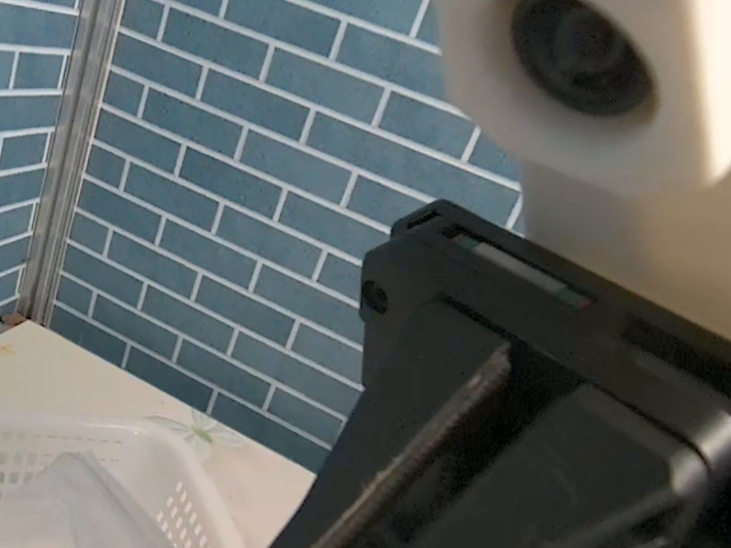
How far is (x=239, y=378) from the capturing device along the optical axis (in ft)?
2.586

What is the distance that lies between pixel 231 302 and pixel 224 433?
0.138 m

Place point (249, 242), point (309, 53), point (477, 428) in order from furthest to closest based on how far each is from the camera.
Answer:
point (249, 242) > point (309, 53) > point (477, 428)

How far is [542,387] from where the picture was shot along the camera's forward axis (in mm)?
127

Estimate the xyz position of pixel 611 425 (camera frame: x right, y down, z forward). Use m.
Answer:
(0.034, 0.021, 0.113)

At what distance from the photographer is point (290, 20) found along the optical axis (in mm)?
690

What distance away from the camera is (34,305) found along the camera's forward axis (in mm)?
777

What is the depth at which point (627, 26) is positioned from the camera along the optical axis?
8.0cm

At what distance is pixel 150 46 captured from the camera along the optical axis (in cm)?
71.6

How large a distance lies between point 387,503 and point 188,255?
679 millimetres

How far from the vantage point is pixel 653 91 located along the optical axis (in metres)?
0.086

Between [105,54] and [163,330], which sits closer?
[105,54]

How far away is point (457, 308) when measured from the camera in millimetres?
135

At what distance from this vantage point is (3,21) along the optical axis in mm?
576

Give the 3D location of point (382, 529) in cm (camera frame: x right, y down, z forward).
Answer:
(0.2, 4.2, 12.2)

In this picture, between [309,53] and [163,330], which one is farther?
[163,330]

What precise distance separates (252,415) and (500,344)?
0.703 m

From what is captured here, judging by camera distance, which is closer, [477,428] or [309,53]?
[477,428]

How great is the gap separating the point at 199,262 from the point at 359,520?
0.676 metres

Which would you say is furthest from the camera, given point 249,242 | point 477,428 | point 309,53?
point 249,242

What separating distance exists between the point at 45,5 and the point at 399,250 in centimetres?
63.2

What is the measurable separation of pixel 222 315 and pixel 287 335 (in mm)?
79

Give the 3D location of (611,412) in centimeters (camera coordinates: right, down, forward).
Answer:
(3.5, 2.0, 11.5)
